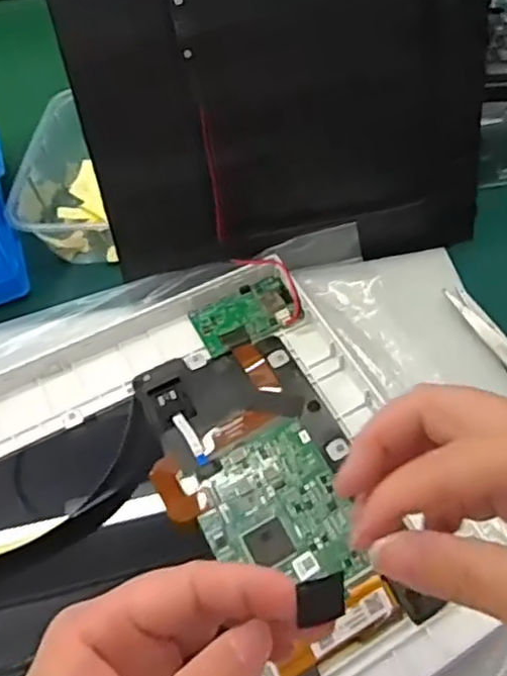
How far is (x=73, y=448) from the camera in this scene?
1.329ft

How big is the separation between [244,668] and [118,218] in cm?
29.2

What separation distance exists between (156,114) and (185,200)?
5.7 centimetres

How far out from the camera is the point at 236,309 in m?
0.443

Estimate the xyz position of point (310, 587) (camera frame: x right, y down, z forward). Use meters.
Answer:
(0.017, 0.069, 0.201)

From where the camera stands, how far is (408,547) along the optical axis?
197mm

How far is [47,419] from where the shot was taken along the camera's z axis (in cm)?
41.5

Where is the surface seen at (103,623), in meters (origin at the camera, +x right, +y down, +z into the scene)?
(-0.039, 0.075, 0.201)

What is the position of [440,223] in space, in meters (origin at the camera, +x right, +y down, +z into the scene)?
(0.129, -0.079, 0.454)

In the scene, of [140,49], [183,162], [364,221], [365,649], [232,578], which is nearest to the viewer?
[232,578]

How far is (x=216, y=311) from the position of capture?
44.3 centimetres

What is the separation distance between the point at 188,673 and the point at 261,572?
31 millimetres

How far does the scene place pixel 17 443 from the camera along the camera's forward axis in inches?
16.02

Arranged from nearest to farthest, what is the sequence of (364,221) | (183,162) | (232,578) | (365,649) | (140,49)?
(232,578) → (365,649) → (140,49) → (183,162) → (364,221)

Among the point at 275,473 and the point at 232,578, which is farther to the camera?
the point at 275,473

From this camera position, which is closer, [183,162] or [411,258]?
[183,162]

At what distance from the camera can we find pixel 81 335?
44.2 cm

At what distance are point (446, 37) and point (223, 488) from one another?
0.287 m

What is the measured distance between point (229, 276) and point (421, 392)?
24.6cm

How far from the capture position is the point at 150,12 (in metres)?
0.348

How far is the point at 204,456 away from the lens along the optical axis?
0.381m

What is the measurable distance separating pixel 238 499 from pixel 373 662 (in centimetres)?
9.8

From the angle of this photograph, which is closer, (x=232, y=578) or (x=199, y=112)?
(x=232, y=578)
